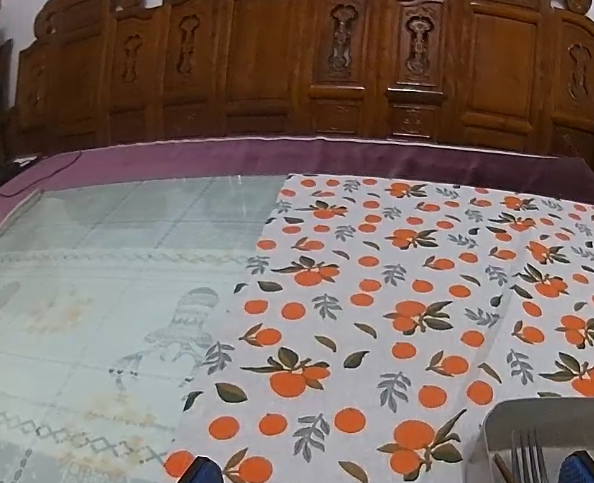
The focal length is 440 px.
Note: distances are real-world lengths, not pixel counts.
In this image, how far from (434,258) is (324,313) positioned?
15.1 cm

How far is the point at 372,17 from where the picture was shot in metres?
1.154

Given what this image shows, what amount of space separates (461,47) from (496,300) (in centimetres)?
100.6

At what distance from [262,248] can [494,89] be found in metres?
0.986

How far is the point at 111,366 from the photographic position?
1.146 feet

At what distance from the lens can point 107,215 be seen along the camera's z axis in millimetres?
618

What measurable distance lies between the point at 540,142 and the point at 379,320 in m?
1.052

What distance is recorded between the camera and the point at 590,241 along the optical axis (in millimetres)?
483

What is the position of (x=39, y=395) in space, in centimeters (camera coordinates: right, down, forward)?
(-24.0, 11.8, 32.4)

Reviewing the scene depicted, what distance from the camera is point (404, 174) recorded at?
95.5 cm

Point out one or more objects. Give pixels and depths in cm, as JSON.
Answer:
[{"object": "fork", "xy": [535, 480], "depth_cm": 20.9}]

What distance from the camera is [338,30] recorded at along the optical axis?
118.5cm

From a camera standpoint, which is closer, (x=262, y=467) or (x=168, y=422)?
(x=262, y=467)

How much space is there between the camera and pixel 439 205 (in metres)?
0.565

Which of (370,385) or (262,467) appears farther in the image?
(370,385)

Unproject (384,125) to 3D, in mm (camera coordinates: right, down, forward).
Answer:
(237, -343, 1219)

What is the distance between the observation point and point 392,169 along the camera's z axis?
979mm

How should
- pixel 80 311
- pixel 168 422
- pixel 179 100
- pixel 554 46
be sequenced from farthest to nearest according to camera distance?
pixel 179 100, pixel 554 46, pixel 80 311, pixel 168 422
